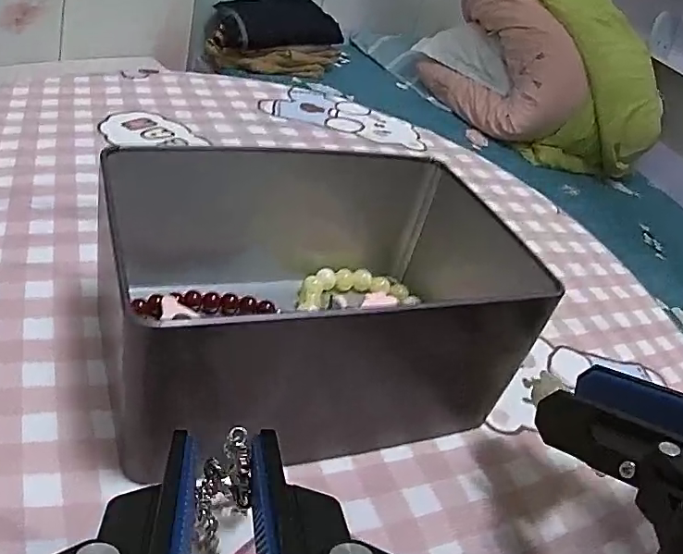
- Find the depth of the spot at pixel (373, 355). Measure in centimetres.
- Approx. 15.4 centimetres
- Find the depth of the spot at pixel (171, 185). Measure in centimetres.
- Approx. 20.0 centimetres
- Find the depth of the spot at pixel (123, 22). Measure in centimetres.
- Approx. 135.6 centimetres
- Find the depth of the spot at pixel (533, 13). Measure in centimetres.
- Approx. 134.9 centimetres
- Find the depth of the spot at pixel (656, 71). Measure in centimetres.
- Approx. 152.5 centimetres
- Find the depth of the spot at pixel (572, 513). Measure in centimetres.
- Approx. 19.5 centimetres
